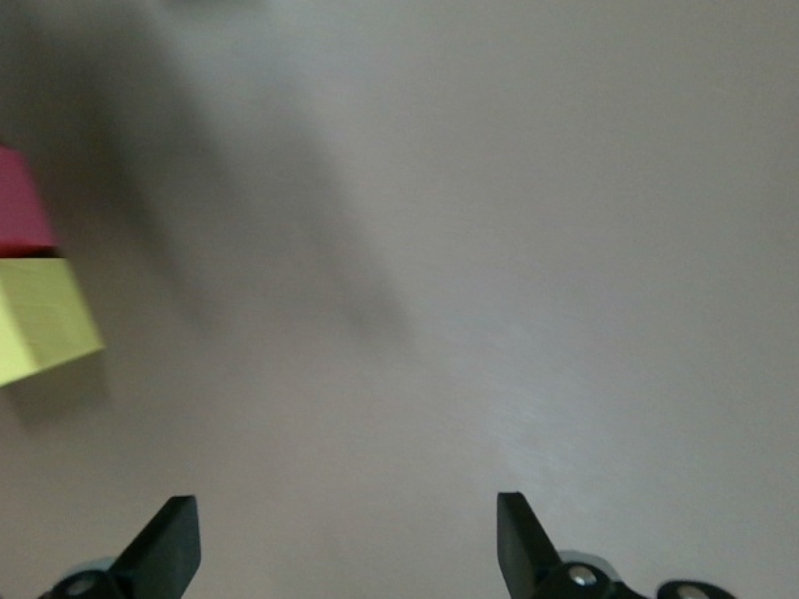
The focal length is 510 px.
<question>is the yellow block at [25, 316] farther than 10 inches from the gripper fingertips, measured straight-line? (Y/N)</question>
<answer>N.</answer>
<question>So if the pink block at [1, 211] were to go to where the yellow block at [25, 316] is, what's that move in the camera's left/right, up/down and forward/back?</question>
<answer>0.8 inches to the right, 2.2 inches down, 0.4 inches back.</answer>
